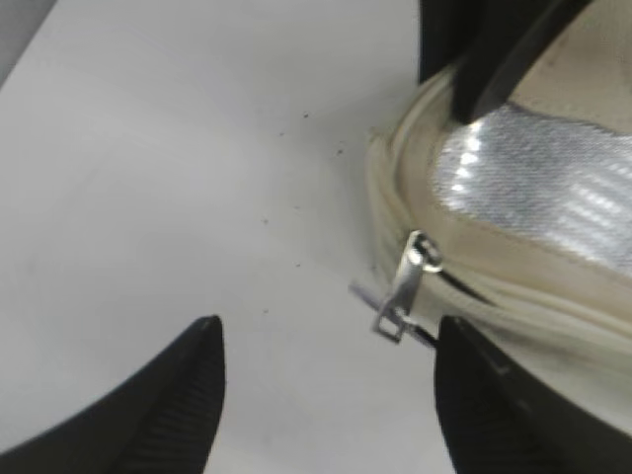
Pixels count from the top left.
What distance is the spot at 496,431 from the camera at (centimeters)? 8.2 centimetres.
What distance is the spot at 54,148 from the camera at (centimeters)? 29.2 centimetres.
What distance is the spot at 50,224 from the camera at (centimeters)? 27.9 centimetres.
What distance is the spot at 453,182 from the camera at (centimeters)? 12.8 centimetres.
What distance is the spot at 97,214 from the camera at (centimeters)? 27.8 centimetres.
What distance is the spot at 278,313 from the camera at (centimeters)? 25.3 centimetres.
